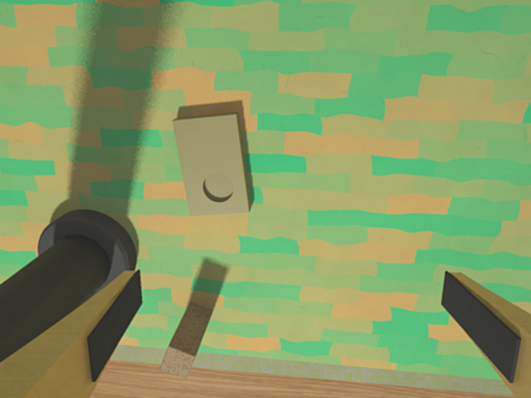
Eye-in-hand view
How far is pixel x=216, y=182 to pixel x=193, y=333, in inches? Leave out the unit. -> 5.5
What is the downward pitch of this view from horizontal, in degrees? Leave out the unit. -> 69
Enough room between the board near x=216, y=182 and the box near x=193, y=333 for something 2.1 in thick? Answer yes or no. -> yes
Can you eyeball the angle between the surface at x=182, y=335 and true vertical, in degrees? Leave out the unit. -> 0
